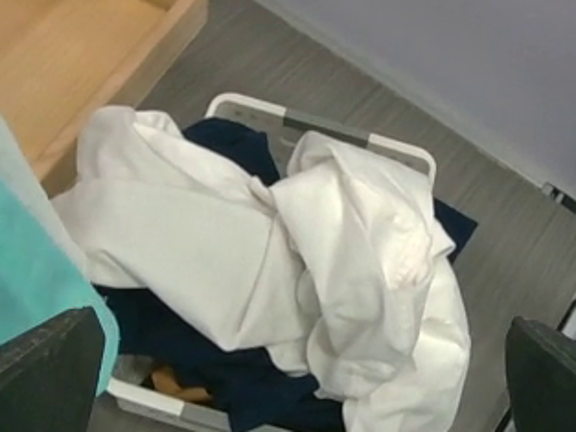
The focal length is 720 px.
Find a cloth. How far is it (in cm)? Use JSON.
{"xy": [319, 267], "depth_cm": 46.3}
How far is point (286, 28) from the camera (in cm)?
82.9
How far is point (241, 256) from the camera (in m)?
0.47
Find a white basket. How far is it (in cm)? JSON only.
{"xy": [282, 124], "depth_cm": 65.8}
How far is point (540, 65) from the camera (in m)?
0.75
